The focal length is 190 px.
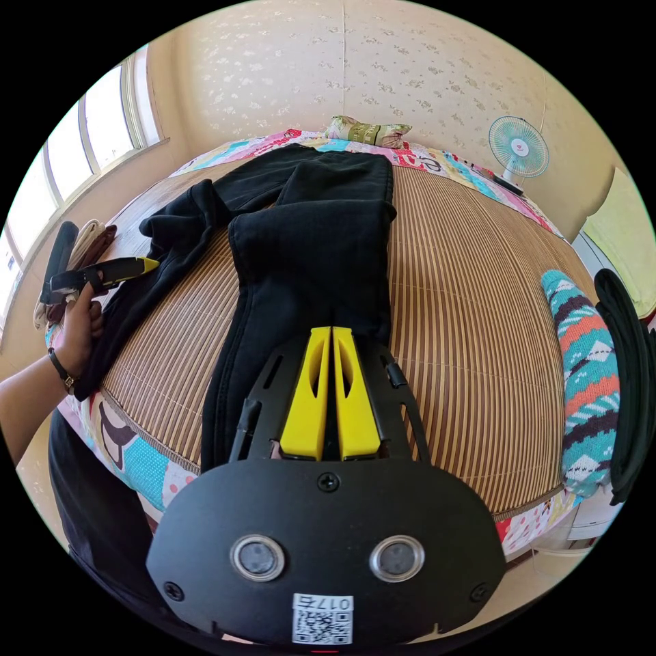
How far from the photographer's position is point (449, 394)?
0.17m

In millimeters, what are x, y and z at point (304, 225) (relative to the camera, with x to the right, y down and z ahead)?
(-26, -124, 196)

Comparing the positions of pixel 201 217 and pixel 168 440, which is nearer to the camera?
pixel 168 440

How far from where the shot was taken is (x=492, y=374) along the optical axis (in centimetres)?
18.2

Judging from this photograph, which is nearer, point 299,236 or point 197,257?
point 299,236

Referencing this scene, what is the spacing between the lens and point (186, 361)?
0.19m

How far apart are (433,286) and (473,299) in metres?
0.07

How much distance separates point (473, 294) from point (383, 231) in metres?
0.18

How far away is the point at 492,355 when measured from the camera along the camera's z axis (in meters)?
0.19

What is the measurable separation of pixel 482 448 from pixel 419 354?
131 millimetres

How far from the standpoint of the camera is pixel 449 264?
269mm

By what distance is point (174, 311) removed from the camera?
0.23 m

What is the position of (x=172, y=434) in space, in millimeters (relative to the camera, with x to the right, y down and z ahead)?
(-168, 108, 151)

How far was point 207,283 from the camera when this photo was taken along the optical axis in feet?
0.82

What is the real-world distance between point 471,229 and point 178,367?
24.41 inches

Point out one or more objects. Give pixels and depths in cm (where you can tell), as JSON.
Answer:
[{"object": "teal patterned cloth", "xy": [588, 382]}, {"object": "pillow", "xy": [369, 130]}, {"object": "pants", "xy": [315, 225], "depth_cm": 19.6}, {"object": "fan", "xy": [518, 146]}]

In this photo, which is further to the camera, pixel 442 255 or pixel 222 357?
pixel 442 255

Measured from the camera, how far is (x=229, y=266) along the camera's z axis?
0.27 meters
